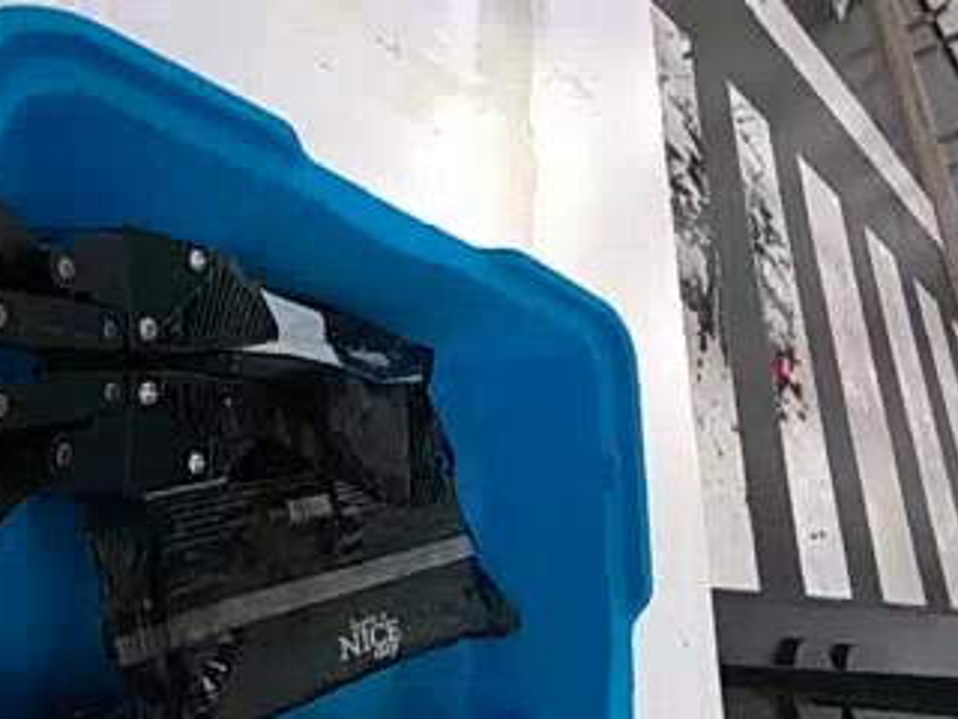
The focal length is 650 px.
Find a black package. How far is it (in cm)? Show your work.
Location: (291, 576)
Endpoints: (106, 601), (452, 484)
Span in pixels = √((452 − 106)² + (601 − 484)²) = 365 px
Real span ≈ 11.5 cm
Depth = focal length × real span ÷ span in pixels = 650 × 11.5 ÷ 365 = 20.5 cm
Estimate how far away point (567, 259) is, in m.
0.396
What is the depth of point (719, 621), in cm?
178.9
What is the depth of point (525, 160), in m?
0.395
